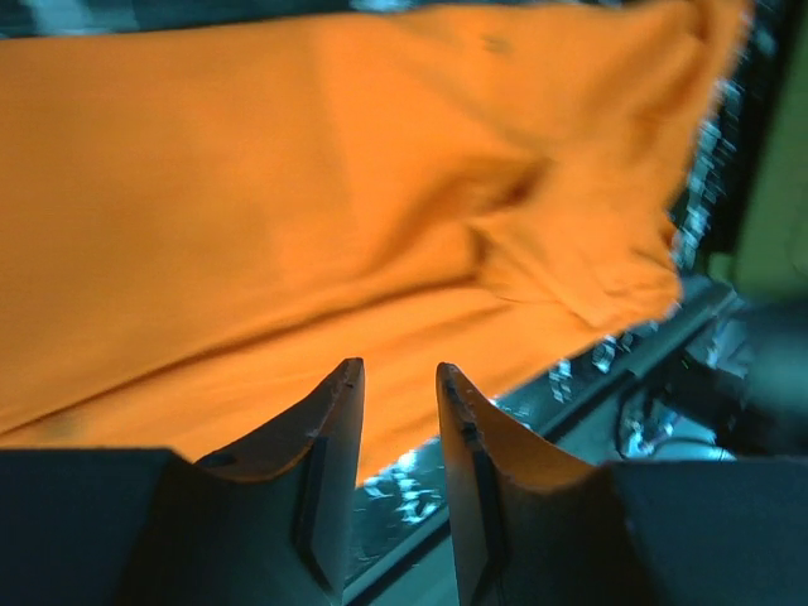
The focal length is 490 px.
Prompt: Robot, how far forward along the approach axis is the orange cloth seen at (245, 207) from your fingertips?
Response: Approximately 2.3 inches

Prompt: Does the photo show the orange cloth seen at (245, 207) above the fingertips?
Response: Yes

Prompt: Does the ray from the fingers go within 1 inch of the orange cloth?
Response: No

